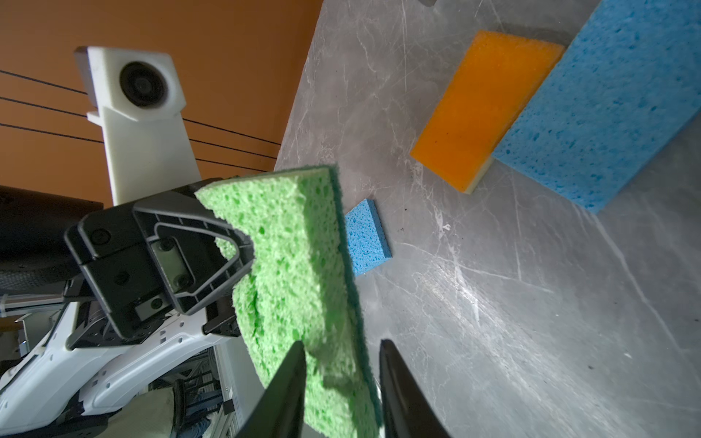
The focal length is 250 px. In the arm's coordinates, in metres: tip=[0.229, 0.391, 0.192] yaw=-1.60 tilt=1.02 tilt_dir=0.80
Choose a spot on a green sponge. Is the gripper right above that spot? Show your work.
Green sponge: pixel (295, 298)
Going straight down, the gripper lands at: (339, 352)
Offset right in the picture: about -0.006 m
Offset up in the picture: about 0.020 m
Picture right, in the arm's axes = (cos(yaw), sin(yaw)) = (cos(-1.60), sin(-1.60)) = (-0.029, -1.000)
Picture up, in the arm's axes = (-sin(yaw), cos(yaw)) = (1.000, -0.029)
Move = offset right * picture right + offset up * picture up = -0.006 * (-0.029, -1.000) + 0.020 * (1.000, -0.029) = (0.020, 0.005) m
New position = tip + move = (0.229, 0.391) + (0.020, 0.005) = (0.249, 0.396) m
Distance to move = sqrt(0.020^2 + 0.005^2) = 0.021 m
Lined up (within 0.02 m)? 0.021 >= 0.02, so no
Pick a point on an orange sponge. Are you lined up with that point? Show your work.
Orange sponge: pixel (505, 67)
Going straight down, the gripper lands at: (339, 352)
Offset right in the picture: about 0.027 m
Offset up in the picture: about 0.170 m
Picture right, in the arm's axes = (cos(yaw), sin(yaw)) = (cos(-1.60), sin(-1.60)) = (-0.029, -1.000)
Picture up, in the arm's axes = (-sin(yaw), cos(yaw)) = (1.000, -0.029)
Move = offset right * picture right + offset up * picture up = 0.027 * (-0.029, -1.000) + 0.170 * (1.000, -0.029) = (0.169, -0.032) m
New position = tip + move = (0.229, 0.391) + (0.169, -0.032) = (0.398, 0.359) m
Distance to move = sqrt(0.169^2 + (-0.032)^2) = 0.172 m
Lined up (within 0.02 m)? 0.172 >= 0.02, so no
